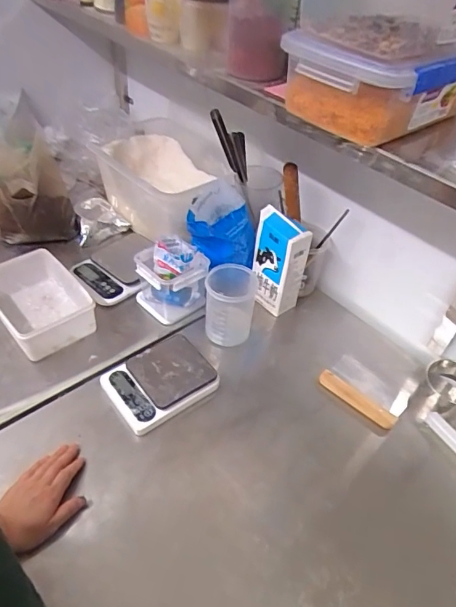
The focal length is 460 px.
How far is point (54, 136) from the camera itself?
3.635 ft

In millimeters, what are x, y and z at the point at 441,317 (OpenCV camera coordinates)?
(431, 28, 923)

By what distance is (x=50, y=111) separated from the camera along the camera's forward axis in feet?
3.562

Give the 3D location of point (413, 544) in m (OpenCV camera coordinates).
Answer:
(0.266, 0.346, 0.656)

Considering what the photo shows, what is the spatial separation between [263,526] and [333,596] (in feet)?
0.401

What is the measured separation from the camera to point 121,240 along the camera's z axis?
3.522 ft

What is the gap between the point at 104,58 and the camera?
4.036 ft

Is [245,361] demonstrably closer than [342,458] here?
No

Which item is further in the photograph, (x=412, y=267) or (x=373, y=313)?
(x=373, y=313)

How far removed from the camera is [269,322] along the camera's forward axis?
0.963 m

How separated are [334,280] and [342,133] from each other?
506 mm

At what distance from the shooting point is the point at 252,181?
1045mm

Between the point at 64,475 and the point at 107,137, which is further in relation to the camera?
the point at 107,137

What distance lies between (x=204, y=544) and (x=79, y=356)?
0.400 meters

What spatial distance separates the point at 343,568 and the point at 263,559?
0.358 feet

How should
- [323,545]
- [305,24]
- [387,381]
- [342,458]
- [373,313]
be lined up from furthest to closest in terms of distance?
1. [373,313]
2. [387,381]
3. [342,458]
4. [323,545]
5. [305,24]

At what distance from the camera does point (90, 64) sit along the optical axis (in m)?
1.185

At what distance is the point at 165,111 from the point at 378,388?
0.886m

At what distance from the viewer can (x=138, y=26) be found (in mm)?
795

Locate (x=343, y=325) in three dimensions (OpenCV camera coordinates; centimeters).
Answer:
(24.0, 4.5, 94.9)

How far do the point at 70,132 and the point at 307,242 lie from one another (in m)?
0.640

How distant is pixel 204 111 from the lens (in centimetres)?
106.3

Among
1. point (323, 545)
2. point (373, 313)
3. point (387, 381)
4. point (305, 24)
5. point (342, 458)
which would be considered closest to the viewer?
point (305, 24)
